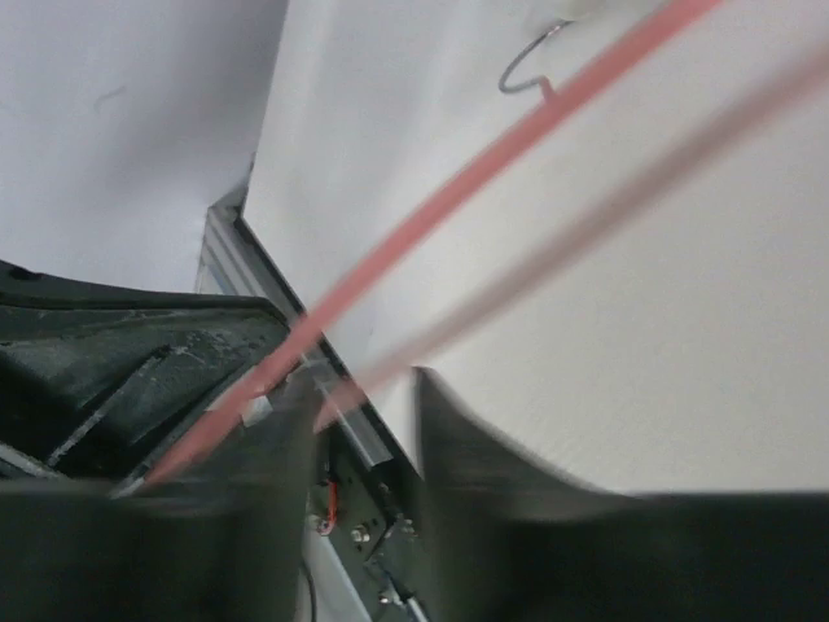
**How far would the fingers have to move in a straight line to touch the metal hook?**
About 212 mm from the metal hook.

